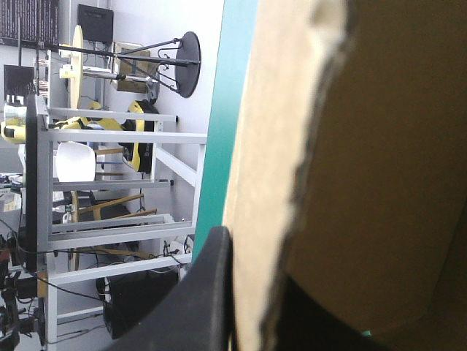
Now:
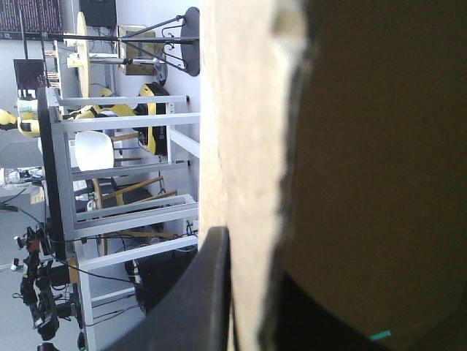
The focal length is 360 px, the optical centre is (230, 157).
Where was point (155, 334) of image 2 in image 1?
on the gripper
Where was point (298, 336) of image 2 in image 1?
on the gripper
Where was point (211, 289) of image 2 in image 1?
on the gripper
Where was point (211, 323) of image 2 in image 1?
on the gripper
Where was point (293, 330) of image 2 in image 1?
on the gripper
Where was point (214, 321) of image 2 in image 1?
on the gripper
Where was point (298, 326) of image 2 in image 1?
on the gripper
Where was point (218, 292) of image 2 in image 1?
on the gripper
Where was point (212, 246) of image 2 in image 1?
on the gripper
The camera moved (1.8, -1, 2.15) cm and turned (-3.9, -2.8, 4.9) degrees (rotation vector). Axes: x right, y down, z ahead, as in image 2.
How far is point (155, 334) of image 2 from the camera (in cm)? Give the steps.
In image 1: it moves with the camera, so can't triangulate
Depth by eye ≈ 6.3 cm
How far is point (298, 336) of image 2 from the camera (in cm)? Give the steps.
In image 1: it moves with the camera, so can't triangulate
Depth by eye ≈ 6.1 cm
